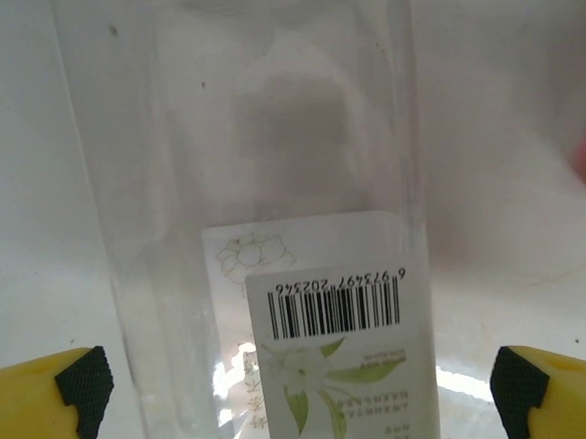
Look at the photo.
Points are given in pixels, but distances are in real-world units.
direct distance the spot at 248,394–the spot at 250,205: 6.6cm
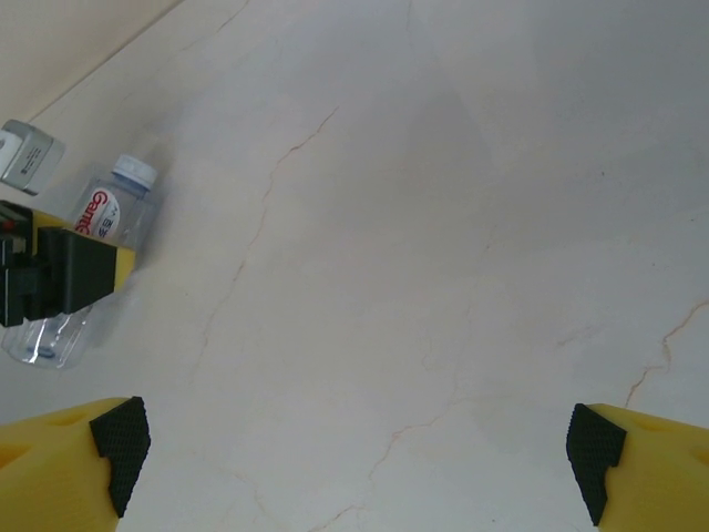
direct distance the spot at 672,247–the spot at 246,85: 32.2cm
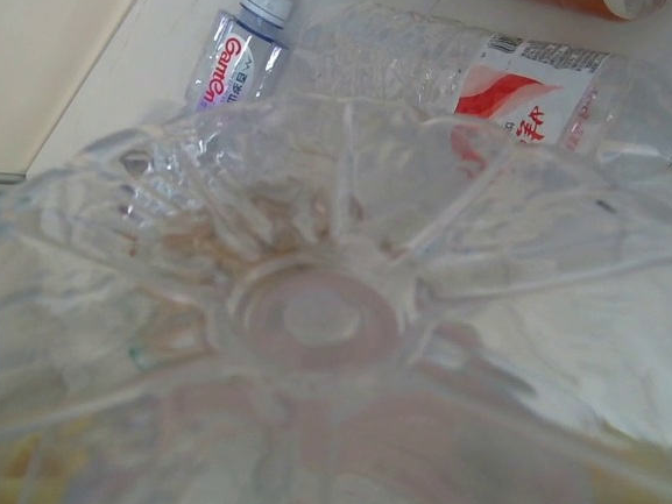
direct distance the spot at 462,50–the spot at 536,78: 3.6cm
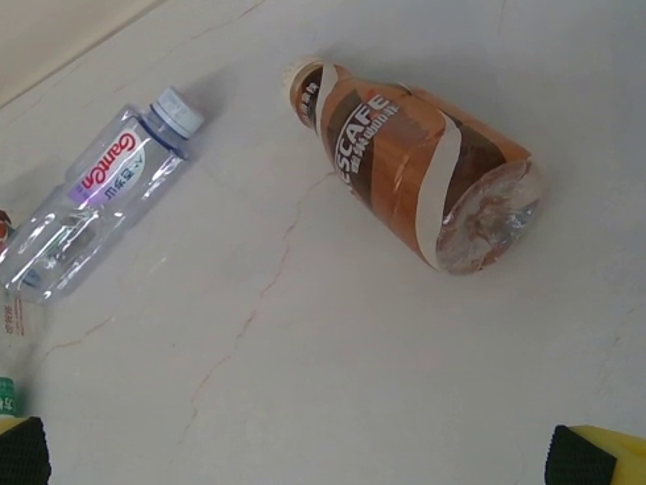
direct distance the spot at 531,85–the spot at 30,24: 46.9cm
